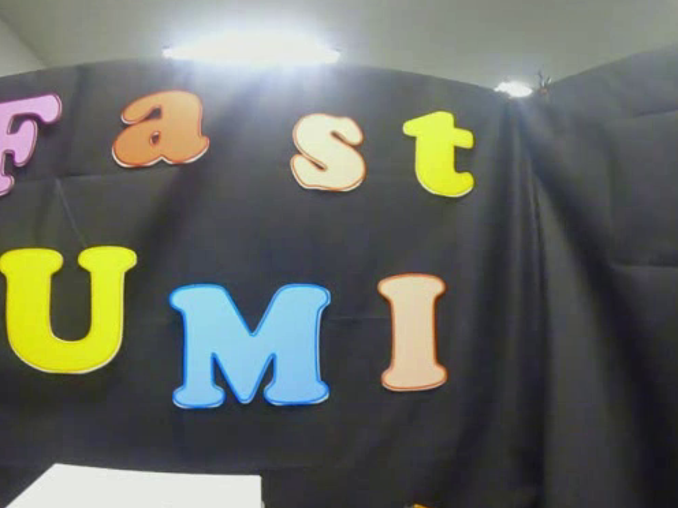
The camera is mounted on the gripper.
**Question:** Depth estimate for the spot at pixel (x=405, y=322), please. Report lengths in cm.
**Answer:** 99.5 cm

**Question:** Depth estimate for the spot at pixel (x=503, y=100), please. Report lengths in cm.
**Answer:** 119.9 cm

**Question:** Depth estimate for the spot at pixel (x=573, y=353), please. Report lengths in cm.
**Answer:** 87.0 cm

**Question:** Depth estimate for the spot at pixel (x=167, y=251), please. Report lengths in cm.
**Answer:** 88.4 cm

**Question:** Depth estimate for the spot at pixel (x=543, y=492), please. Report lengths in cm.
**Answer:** 79.1 cm

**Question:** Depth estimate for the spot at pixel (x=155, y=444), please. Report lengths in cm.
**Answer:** 78.9 cm

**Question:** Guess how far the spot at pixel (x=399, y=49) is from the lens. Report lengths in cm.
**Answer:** 266.6 cm

